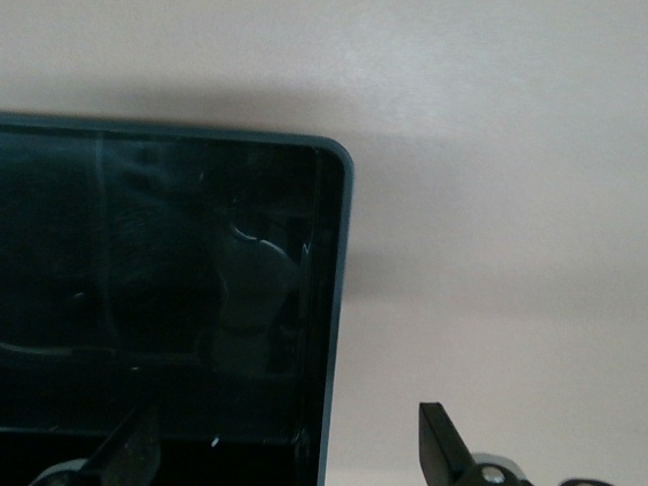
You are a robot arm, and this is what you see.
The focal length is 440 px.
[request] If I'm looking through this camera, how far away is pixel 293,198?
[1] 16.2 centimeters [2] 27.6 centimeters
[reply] 2
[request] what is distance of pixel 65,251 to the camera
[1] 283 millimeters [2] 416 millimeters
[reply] 1
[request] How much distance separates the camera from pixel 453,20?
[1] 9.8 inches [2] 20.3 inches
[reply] 1
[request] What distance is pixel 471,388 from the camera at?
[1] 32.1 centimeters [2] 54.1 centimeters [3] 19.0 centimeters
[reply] 1
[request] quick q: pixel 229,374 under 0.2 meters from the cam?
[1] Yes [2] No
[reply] 2
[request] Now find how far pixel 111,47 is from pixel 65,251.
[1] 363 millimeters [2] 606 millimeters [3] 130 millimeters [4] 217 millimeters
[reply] 3
